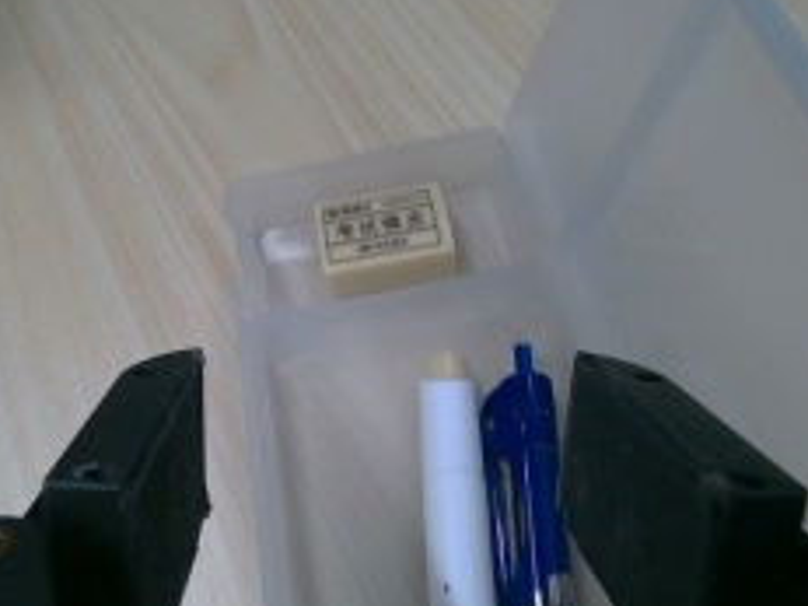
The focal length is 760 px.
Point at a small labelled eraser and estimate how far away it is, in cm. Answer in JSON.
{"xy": [386, 243], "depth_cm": 18.6}
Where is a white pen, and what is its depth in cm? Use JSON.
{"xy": [456, 534], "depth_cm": 15.1}
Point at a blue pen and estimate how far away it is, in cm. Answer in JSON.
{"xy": [519, 411], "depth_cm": 16.2}
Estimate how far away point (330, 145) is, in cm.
22.2
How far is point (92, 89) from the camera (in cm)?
25.0
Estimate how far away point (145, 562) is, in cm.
7.3
